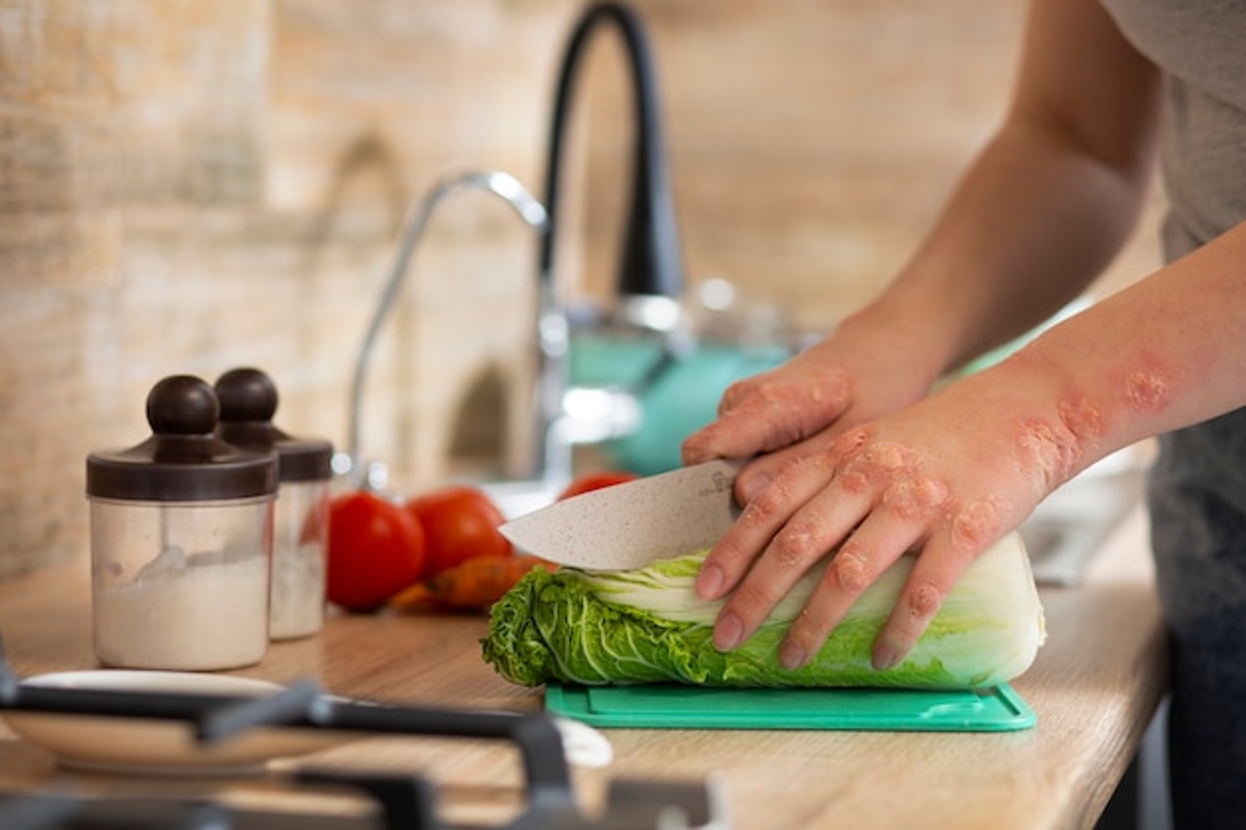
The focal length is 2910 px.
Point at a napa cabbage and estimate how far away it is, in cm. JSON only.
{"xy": [685, 649], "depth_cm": 149.8}
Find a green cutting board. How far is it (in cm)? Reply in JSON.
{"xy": [793, 707], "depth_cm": 149.3}
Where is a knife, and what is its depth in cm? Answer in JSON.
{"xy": [633, 520], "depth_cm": 155.0}
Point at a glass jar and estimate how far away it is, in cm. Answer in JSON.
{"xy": [182, 542], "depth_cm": 154.9}
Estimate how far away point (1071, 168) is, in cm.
190.0
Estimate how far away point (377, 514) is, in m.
1.816
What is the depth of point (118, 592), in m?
1.554
